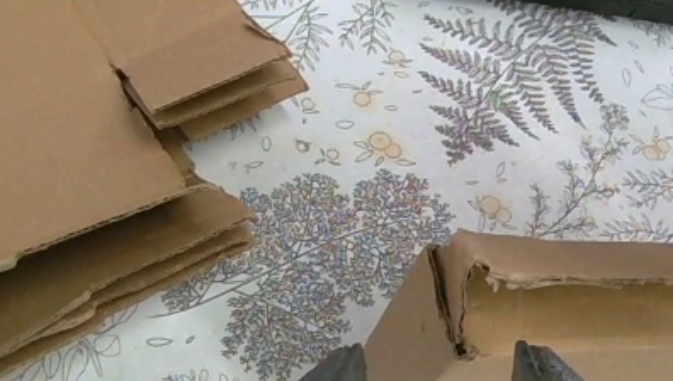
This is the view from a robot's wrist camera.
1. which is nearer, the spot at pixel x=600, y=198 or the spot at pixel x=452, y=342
spot at pixel x=452, y=342
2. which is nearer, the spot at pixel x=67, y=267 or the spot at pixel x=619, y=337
spot at pixel x=619, y=337
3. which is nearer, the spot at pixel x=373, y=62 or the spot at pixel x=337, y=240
spot at pixel x=337, y=240
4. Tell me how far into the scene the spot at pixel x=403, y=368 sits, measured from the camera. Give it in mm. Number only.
196
